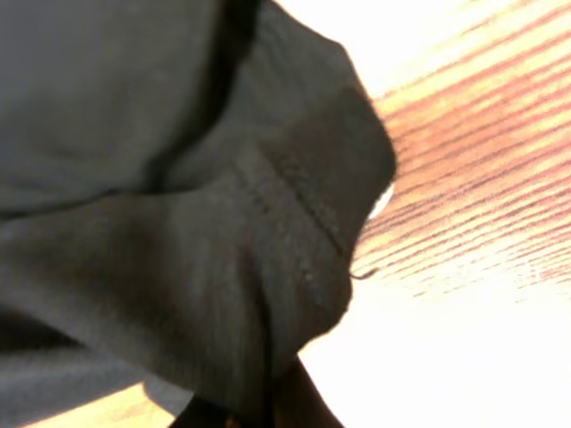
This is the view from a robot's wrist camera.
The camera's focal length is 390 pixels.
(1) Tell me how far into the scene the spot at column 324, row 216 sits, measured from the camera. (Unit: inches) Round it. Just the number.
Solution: 7
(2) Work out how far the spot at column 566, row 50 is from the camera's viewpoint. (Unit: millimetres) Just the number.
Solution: 148
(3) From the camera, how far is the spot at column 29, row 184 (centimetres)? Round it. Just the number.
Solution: 21
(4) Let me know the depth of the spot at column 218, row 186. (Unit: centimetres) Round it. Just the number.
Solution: 18
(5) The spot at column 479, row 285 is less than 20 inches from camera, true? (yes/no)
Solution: yes
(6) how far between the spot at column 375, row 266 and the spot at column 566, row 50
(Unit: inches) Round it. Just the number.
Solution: 4
